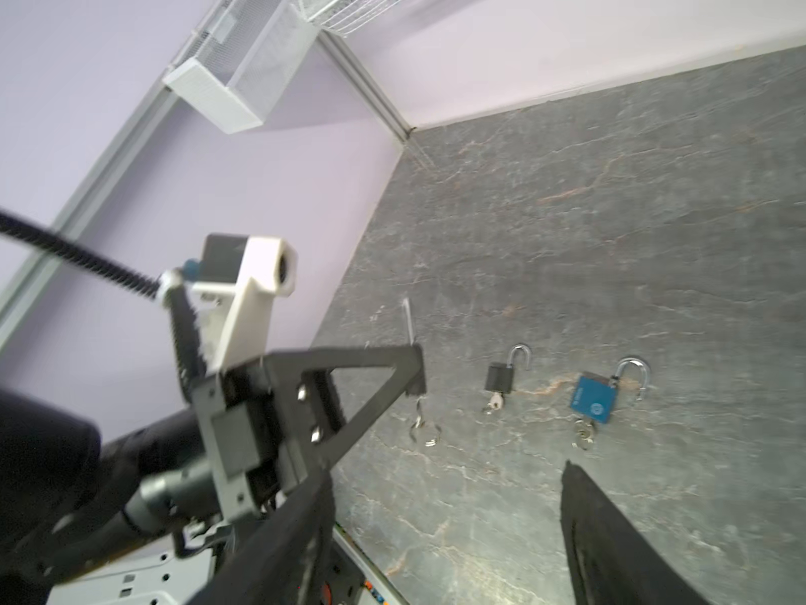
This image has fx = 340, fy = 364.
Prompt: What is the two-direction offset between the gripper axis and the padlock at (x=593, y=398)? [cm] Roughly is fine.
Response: Right by 15 cm / down by 16 cm.

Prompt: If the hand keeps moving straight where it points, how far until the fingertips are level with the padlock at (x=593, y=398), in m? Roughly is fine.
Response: 0.20 m.

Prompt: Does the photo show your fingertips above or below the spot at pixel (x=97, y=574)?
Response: Above.

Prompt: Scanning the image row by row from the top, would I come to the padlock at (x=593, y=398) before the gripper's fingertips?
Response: Yes.

